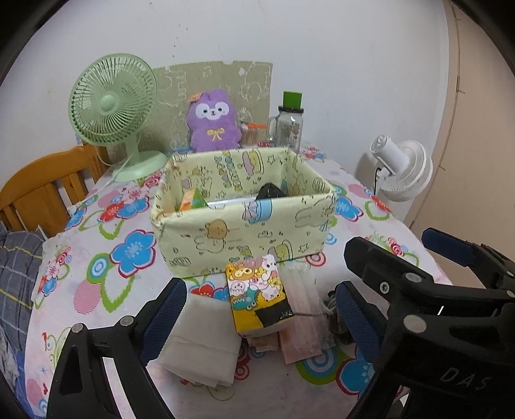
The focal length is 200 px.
Q: For the white folded cloth seen at <199, 344> and the white fan seen at <402, 168>, whose distance to the camera is larger?
A: The white fan.
Q: Not the length, the width: how wide is the cartoon tissue pack seen at <257, 295> (centimeters)?
A: Something like 5.0 centimetres.
Q: closer one? the pale yellow fabric box seen at <244, 225> / the green-orange packet seen at <191, 201>
A: The pale yellow fabric box is closer to the camera.
Q: What's farther from the viewpoint: the green desk fan seen at <112, 109> or the cartoon tissue pack seen at <257, 295>?
A: That would be the green desk fan.
Q: Which is closer to the camera if you compare the purple plush seen at <214, 122> and the pink mask packet seen at <302, 318>?
A: The pink mask packet.
Q: Determine the distance from the green lid seen at <292, 100> to the purple plush seen at <214, 122>. Measure in centimeters.
A: My estimate is 21.6 centimetres.
Q: How far does the green-orange packet seen at <191, 201> sit from the green desk fan seen at <112, 109> (centimeters)?
A: ~29.1 centimetres
Q: Find the depth of the green lid seen at <292, 100>. Measure in centimeters.
A: It's roughly 44.9 centimetres from the lens.
